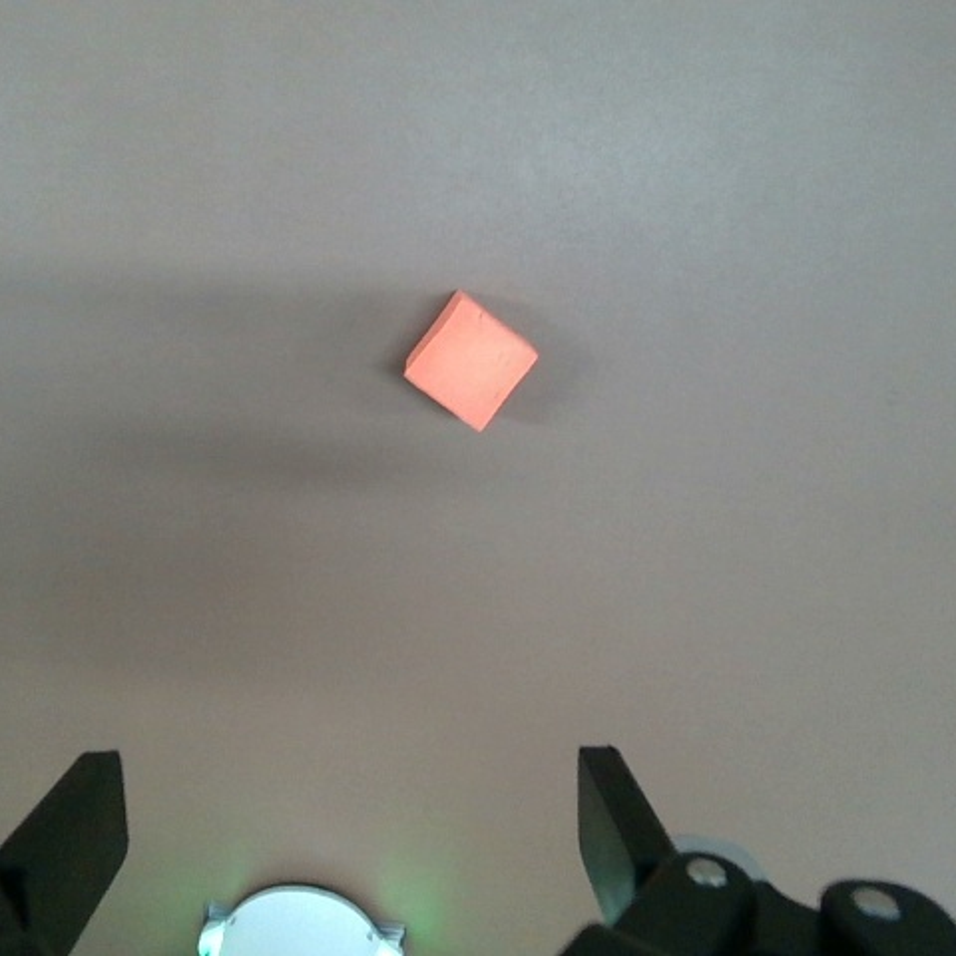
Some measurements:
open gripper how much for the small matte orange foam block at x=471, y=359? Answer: Approx. 65 millimetres
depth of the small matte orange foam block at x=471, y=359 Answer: Approx. 491 millimetres
